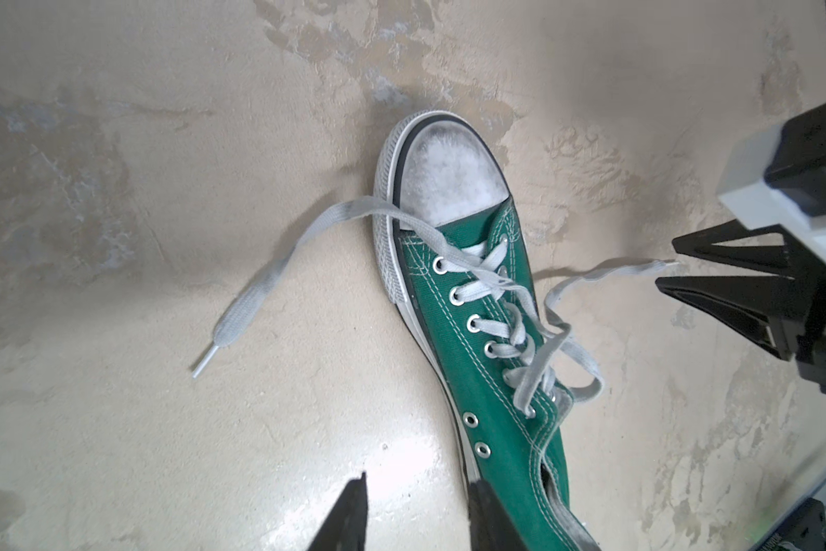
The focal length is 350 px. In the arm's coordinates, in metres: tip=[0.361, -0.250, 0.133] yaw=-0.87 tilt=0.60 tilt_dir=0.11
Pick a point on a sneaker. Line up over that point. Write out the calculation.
Sneaker: pixel (446, 228)
Spot straight below the gripper: (344, 399)
Error right in the image ≈ 0.044 m
Error up in the image ≈ 0.087 m
Image right, in the arm's axes = (cos(yaw), sin(yaw)) = (cos(-0.87), sin(-0.87)) = (0.645, -0.764)
Image up, in the arm's axes = (-sin(yaw), cos(yaw)) = (0.764, 0.645)
Move = error right × image right + error up × image up = 0.044 × (0.645, -0.764) + 0.087 × (0.764, 0.645) = (0.095, 0.022) m
New position = tip + move = (0.361, -0.250) + (0.095, 0.022) = (0.456, -0.228) m
Length of the move = √(0.095² + 0.022²) = 0.098 m
Already lined up (within 0.02 m)? 0.098 ≥ 0.02, so no
